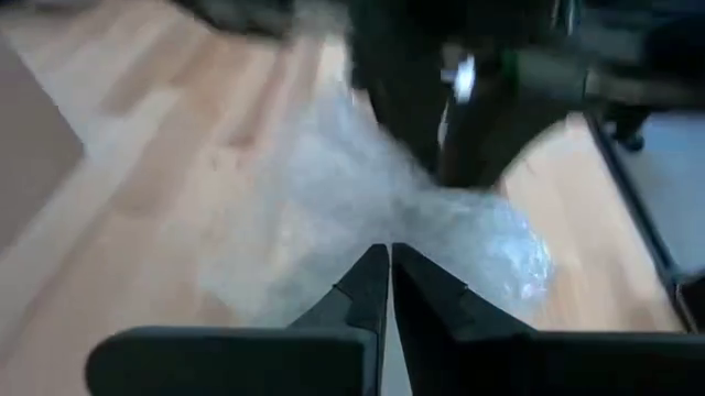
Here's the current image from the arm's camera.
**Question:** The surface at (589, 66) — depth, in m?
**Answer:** About 0.096 m.

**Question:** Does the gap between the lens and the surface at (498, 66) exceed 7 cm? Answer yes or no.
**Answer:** Yes

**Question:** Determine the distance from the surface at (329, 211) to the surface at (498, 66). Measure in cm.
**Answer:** About 17.4 cm.

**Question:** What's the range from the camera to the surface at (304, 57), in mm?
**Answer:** The camera is 418 mm from the surface at (304, 57).

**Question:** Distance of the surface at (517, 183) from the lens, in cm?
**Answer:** Roughly 30.0 cm from the viewpoint.

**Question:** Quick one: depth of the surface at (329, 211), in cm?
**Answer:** Maybe 25.4 cm.

